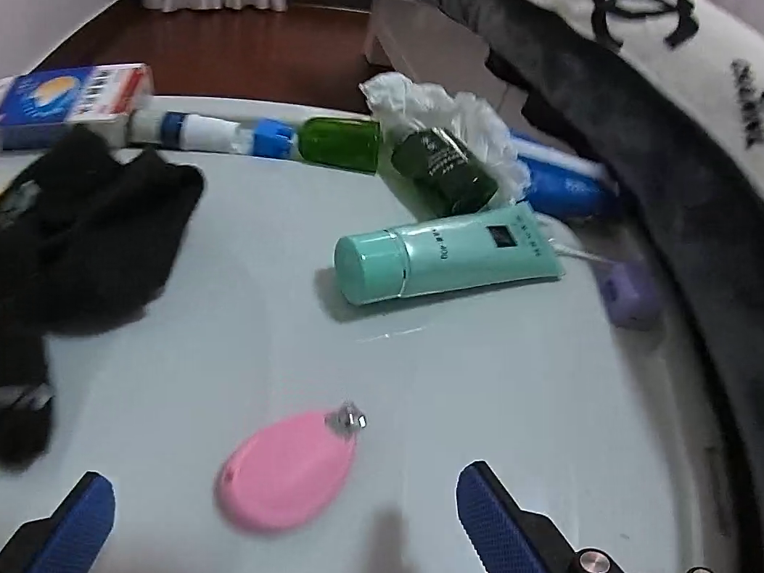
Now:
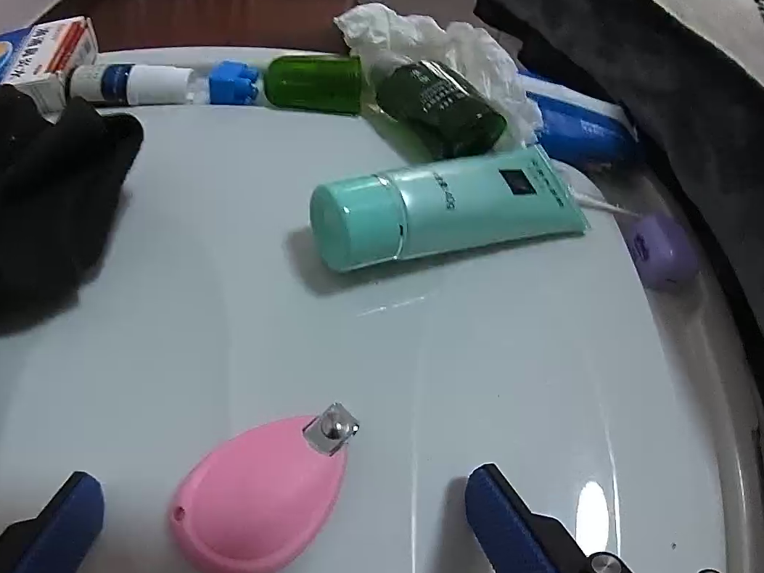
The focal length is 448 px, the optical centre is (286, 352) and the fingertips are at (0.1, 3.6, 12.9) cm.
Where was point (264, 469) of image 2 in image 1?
[295, 447]
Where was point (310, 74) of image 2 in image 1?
[337, 134]
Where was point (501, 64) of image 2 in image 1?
[497, 132]
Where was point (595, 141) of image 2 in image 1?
[577, 197]
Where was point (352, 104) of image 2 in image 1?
[371, 163]
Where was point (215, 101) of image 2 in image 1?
[257, 153]
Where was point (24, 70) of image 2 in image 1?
[90, 108]
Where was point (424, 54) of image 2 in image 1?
[433, 120]
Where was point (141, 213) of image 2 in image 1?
[198, 247]
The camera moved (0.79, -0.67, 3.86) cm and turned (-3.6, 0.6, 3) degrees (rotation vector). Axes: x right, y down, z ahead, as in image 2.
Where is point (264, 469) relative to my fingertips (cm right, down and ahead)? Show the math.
In image 1: (295, 447)
Lens distortion: small
Without the rotation = (295, 447) rotated by (3.6, -0.6, -3) degrees = (294, 417)
Shift in y = 417 − 469 = -52 px
Pixels from centre = 417 − 352 = 65 px
Depth = (focal length × move down − pixels from centre × move ahead) ÷ shift = (448 × (-0.67) − 65 × 3.86) ÷ (-52) = (-300.16 − 250.9) ÷ (-52) = -551.06 ÷ (-52) = 10.6 cm
Right of the camera = (x − centre x) × depth ÷ focal length = (264 − 286) × 10.6 ÷ 448 = -0.5 cm
Down from the camera = (y − centre y) × depth ÷ focal length = (469 − 352) × 10.6 ÷ 448 = 2.8 cm
From the fingertips = (right, down, depth) − fingertips = (-0.5, 2.8, 10.6) − (0.1, 3.6, 12.9) = (-0.6, -0.8, -2.3) cm
Is that point where the fingertips would close? maybe
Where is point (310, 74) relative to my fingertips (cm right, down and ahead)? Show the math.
In image 1: (337, 134)
Lens distortion: too large to triangulate
Depth by eye ≈ 17.0 cm
Right of the camera ≈ 1.1 cm
Down from the camera ≈ -12.3 cm
From the fingertips = (right, down, depth) − fingertips = (1.1, -12.3, 17.0) − (0.1, 3.6, 12.9) = (1.0, -15.9, 4.1) cm
Is that point where the fingertips would close? no
